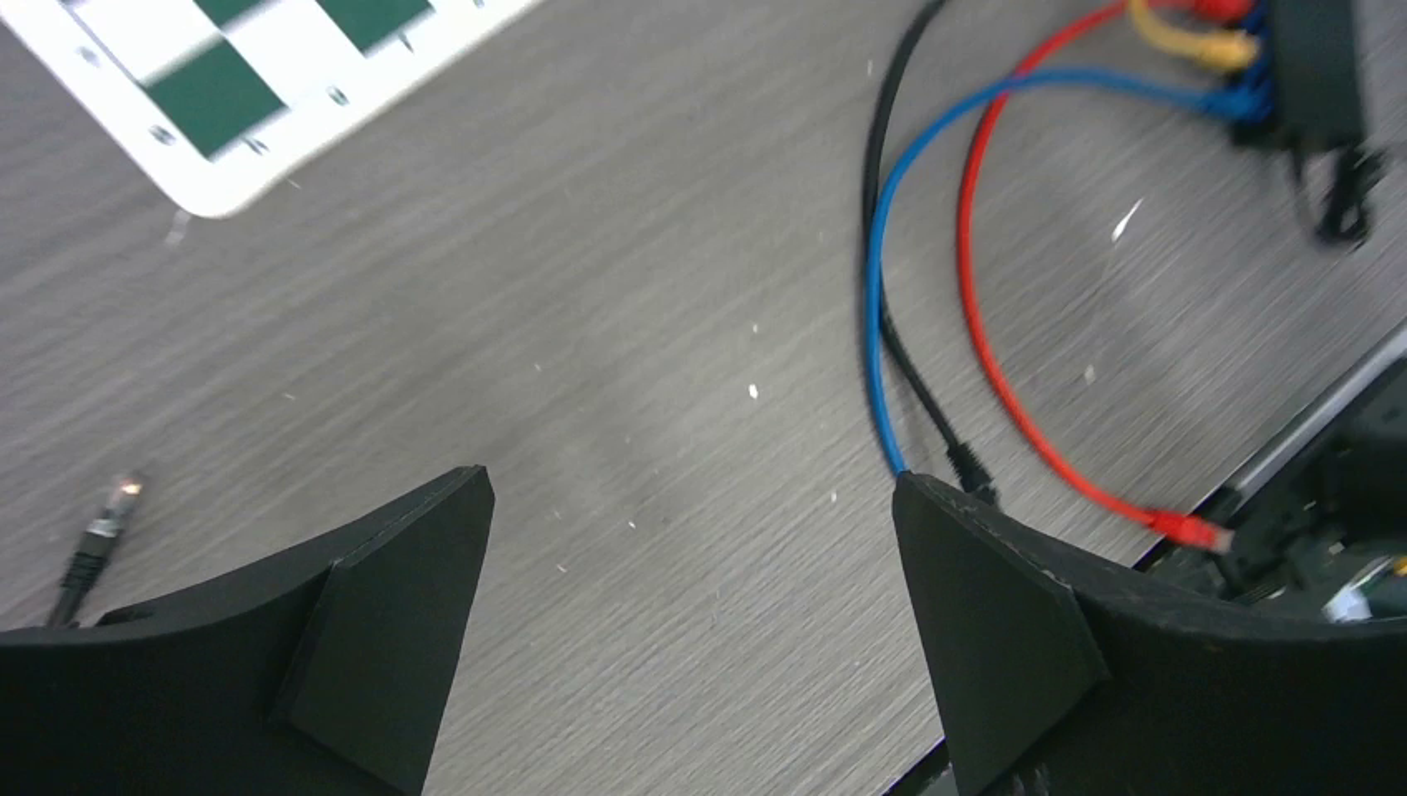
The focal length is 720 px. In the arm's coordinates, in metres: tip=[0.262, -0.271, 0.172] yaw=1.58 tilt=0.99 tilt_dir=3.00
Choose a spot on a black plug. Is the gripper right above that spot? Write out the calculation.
Black plug: pixel (90, 559)
Where the gripper would land: (605, 477)
Offset right in the picture ≈ -0.183 m
Offset up in the picture ≈ -0.029 m
Picture right, in the arm's axes = (cos(yaw), sin(yaw)) = (cos(1.58), sin(1.58)) = (-0.009, 1.000)
Picture up, in the arm's axes = (-sin(yaw), cos(yaw)) = (-1.000, -0.009)
Move = offset right × picture right + offset up × picture up = -0.183 × (-0.009, 1.000) + (-0.029) × (-1.000, -0.009) = (0.031, -0.183) m
New position = tip + move = (0.262, -0.271) + (0.031, -0.183) = (0.293, -0.454) m
Length of the move = √(0.031² + (-0.183)²) = 0.186 m
Lined up (within 0.02 m)? 0.186 ≥ 0.02, so no
